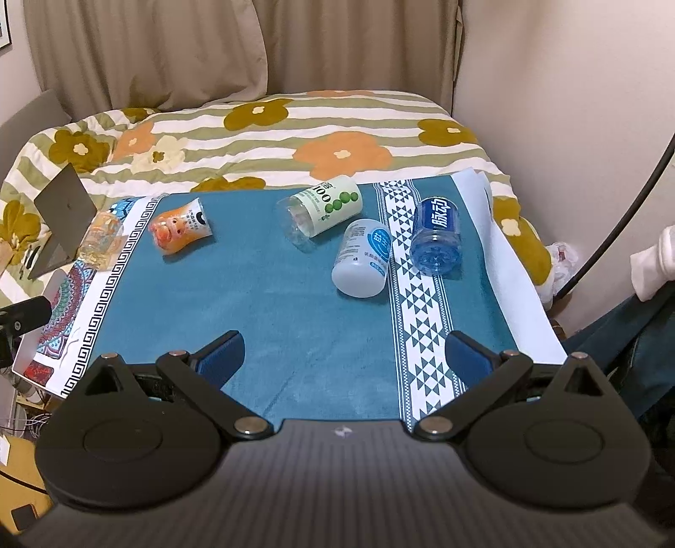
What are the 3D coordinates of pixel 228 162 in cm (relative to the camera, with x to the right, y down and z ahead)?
(-35.4, -31.3, 90.5)

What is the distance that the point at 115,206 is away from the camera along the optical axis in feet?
1.62

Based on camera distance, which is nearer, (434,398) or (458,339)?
(458,339)

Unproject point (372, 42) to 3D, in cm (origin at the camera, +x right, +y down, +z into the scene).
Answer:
(13.9, -101.1, 118.1)

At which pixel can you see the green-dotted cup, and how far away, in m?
(323, 209), 0.395 m

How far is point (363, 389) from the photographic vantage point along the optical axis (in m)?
0.29

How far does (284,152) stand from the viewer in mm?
913

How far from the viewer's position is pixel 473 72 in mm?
1060

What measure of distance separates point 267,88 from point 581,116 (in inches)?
46.31

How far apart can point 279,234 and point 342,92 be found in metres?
1.07

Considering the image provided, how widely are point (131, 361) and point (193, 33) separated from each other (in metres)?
1.40

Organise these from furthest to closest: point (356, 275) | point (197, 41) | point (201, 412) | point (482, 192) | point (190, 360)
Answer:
point (197, 41) > point (482, 192) > point (356, 275) > point (190, 360) > point (201, 412)

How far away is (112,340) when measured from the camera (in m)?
0.32

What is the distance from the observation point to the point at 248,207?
0.47 metres

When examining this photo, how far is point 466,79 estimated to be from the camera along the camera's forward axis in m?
1.13

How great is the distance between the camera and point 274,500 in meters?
0.04

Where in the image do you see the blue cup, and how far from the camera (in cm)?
(437, 236), 34.8 cm

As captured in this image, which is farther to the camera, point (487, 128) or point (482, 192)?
point (487, 128)

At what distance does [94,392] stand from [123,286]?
1.303 feet
